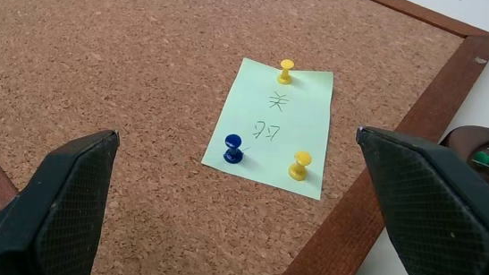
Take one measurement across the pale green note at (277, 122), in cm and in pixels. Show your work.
Real size ≈ 5.2 cm
Opposite edges: (224, 106), (328, 137)
Size in pixels = sqrt((328 - 224)^2 + (137 - 106)^2) = 109 px
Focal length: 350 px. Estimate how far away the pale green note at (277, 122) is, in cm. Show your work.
Distance from the camera = focal length * real size / size in pixels = 350 * 5.2 / 109 = 16.7 cm
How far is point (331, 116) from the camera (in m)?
0.175
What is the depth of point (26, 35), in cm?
20.7
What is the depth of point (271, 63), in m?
0.202
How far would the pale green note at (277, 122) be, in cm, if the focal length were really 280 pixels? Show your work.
Distance from the camera = focal length * real size / size in pixels = 280 * 5.2 / 109 = 13.4 cm
